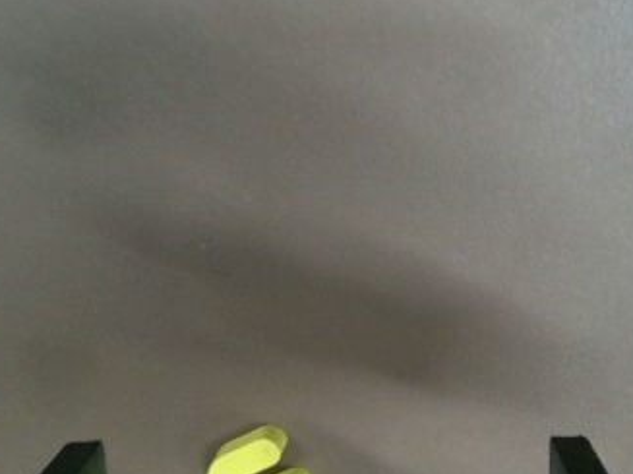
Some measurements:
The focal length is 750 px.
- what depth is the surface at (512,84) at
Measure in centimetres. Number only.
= 17.7
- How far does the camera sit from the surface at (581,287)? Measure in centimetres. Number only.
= 18.7
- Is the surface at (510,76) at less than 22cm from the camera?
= Yep
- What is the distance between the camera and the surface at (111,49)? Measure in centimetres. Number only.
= 19.2
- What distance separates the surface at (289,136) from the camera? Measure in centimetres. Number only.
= 19.0
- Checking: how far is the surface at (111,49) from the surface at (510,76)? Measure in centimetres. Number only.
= 10.0
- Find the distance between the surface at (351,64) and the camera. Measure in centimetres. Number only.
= 18.2
